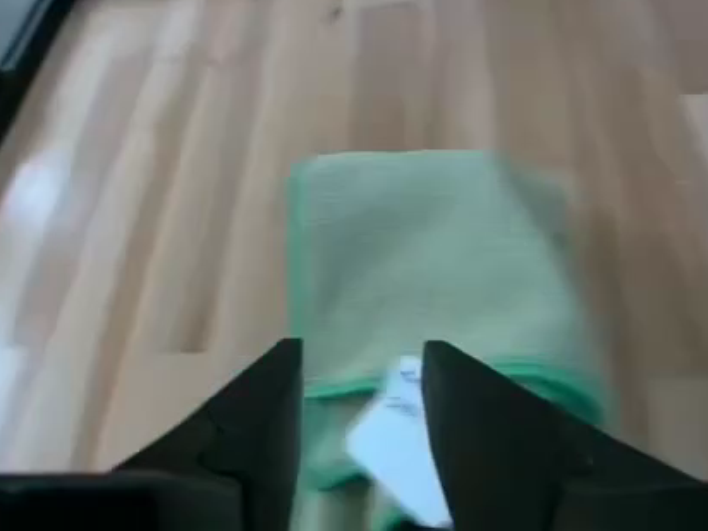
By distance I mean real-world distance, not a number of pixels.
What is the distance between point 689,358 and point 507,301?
66 millimetres

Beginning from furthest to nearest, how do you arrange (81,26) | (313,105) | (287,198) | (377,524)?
(81,26) > (313,105) > (287,198) > (377,524)

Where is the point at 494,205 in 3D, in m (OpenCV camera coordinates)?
(0.057, -0.025, 0.233)

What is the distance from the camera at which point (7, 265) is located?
0.941ft

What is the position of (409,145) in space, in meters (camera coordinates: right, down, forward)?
(0.027, -0.059, 0.278)

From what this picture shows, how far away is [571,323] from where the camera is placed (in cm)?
19.9

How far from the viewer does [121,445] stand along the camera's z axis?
0.731 feet

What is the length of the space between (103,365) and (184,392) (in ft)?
0.146

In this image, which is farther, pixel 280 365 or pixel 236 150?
pixel 236 150

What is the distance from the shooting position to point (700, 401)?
19.4 cm

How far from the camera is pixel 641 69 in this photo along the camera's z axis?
0.905 feet

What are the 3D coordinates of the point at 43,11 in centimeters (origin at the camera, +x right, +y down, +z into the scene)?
(-23.6, -19.4, 40.9)

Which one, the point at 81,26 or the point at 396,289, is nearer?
the point at 396,289

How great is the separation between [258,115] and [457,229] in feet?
0.468

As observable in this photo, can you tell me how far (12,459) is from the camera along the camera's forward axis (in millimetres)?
228

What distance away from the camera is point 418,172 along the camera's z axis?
0.255 m

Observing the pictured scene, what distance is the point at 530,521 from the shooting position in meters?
0.065

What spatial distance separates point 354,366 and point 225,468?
158mm

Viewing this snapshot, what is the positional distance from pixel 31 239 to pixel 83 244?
0.036 meters

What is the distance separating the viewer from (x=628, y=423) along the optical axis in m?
0.194

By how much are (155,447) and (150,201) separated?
0.821ft

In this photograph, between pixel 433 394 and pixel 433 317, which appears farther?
pixel 433 317

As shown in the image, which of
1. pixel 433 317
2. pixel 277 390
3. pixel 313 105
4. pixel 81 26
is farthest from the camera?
pixel 81 26
